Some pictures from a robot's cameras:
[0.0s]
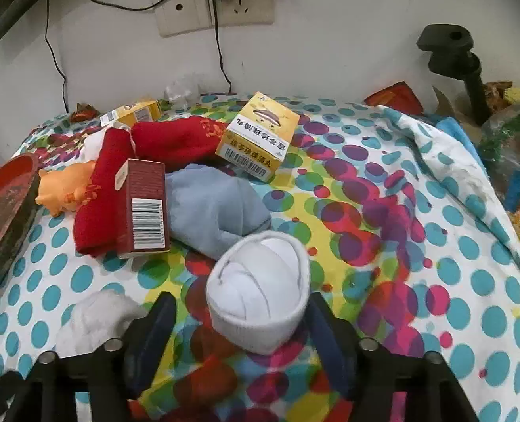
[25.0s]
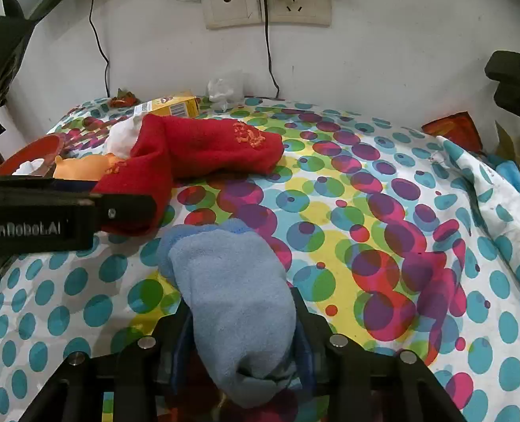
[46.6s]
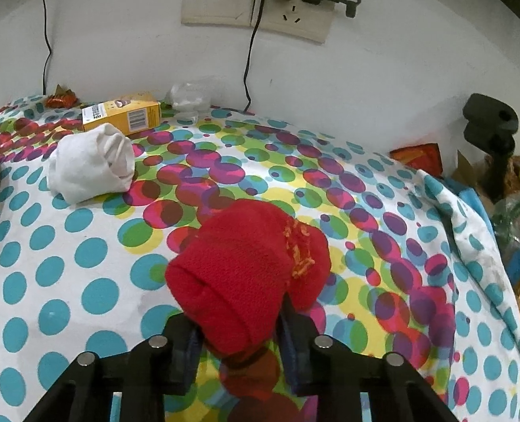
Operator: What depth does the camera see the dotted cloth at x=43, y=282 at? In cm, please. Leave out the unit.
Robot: 10.2
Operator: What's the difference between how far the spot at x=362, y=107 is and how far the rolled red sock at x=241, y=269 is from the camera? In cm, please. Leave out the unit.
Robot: 18.5
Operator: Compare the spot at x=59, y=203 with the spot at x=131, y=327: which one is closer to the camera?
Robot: spot at x=131, y=327
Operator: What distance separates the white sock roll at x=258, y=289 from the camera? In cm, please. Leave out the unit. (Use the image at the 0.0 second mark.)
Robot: 9.5
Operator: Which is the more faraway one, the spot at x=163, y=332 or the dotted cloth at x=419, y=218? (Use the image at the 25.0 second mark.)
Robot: dotted cloth at x=419, y=218
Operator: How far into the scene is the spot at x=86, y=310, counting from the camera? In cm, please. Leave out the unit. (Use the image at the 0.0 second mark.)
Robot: 10.0
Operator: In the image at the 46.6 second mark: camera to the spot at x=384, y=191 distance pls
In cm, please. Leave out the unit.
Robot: 23.6
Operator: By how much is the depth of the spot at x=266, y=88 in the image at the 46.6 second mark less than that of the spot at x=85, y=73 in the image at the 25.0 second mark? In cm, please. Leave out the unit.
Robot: 12.0
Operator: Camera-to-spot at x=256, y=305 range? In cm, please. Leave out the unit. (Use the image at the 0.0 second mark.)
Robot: 9.2
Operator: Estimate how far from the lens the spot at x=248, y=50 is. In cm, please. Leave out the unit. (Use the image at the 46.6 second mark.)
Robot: 24.2
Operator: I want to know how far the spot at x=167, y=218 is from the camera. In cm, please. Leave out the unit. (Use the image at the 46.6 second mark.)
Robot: 15.8
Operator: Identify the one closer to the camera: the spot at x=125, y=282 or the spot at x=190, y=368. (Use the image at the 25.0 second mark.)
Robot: spot at x=190, y=368
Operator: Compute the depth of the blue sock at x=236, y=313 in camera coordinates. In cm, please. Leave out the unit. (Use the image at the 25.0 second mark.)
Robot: 8.4
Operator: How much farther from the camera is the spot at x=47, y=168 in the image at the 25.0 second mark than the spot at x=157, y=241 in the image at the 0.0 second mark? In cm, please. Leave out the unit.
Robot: 5.9
